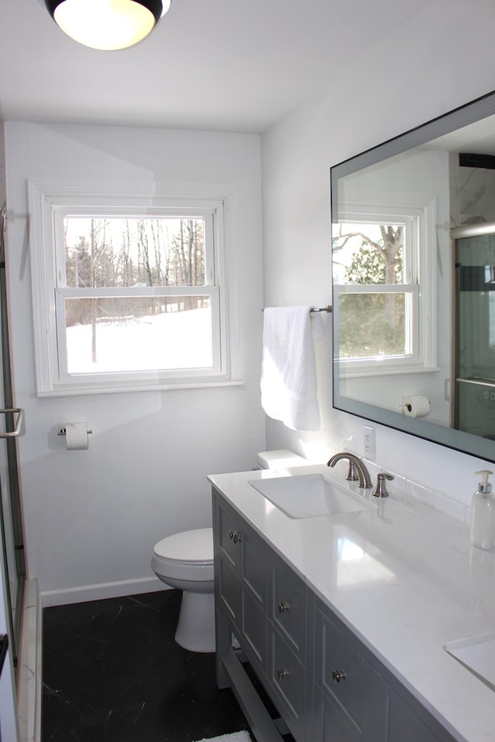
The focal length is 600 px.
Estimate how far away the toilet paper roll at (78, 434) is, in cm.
290.8
